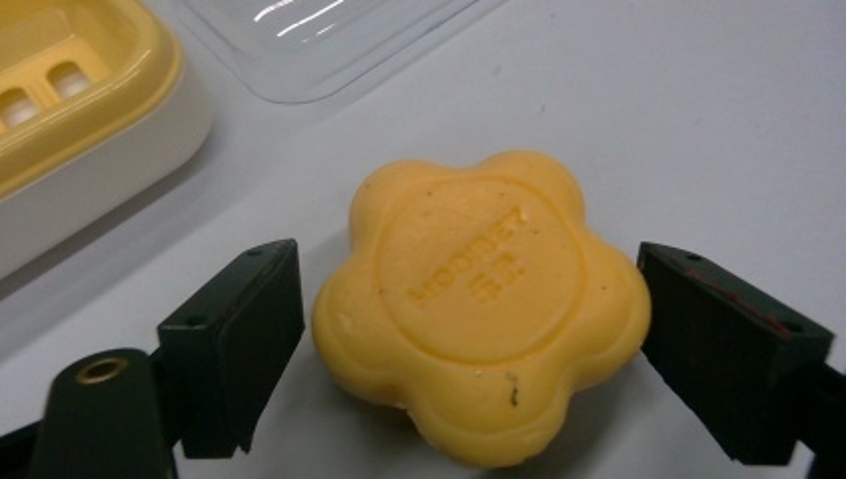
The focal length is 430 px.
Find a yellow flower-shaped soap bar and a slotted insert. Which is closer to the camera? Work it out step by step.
Yellow flower-shaped soap bar: pixel (479, 300), depth ≈ 7.7 cm
Slotted insert: pixel (90, 90), depth ≈ 10.0 cm
Compare the depths: 7.7 < 10.0
Closer to the camera: yellow flower-shaped soap bar
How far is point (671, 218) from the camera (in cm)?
12.2
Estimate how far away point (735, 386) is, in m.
0.066
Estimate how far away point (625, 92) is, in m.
0.143
